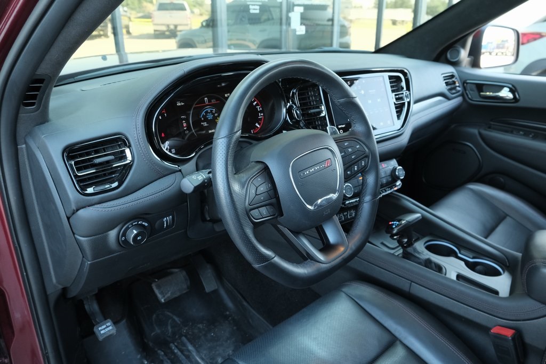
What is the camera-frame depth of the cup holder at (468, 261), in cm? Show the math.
Edge pixels: (426, 242), (502, 275)
Actual size parallel to the image plane: about 19.9 cm
Size in pixels = sqrt((502 - 426)^2 + (275 - 242)^2) = 83 px
Focal length: about 410 px
Distance from the camera = focal length * actual size / size in pixels = 410 * 19.9 / 83 = 98.3 cm
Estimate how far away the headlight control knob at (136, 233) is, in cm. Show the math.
Edge pixels: (119, 233), (150, 233)
Actual size parallel to the image plane: about 5.4 cm
Size in pixels = 150 - 119 = 31 px
Distance from the camera = focal length * actual size / size in pixels = 410 * 5.4 / 31 = 71.4 cm
